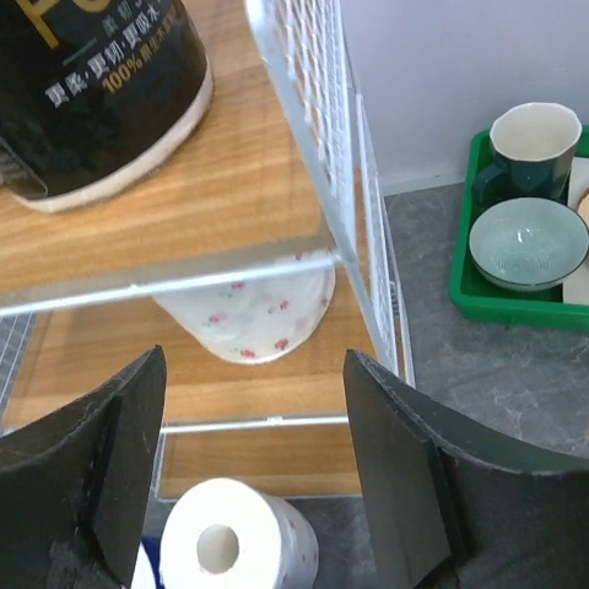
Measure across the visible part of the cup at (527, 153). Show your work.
Real span ≈ 10.0 cm
Opposite edges: (518, 196), (538, 103)
Span in the image = √((538 - 518)² + (196 - 103)²) = 95 px
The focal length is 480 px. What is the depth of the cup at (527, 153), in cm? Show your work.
Depth = focal length · real span / span in the image = 480 · 10.0 / 95 = 50.5 cm
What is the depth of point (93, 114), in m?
0.154
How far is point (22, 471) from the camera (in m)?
0.062
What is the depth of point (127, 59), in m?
0.152
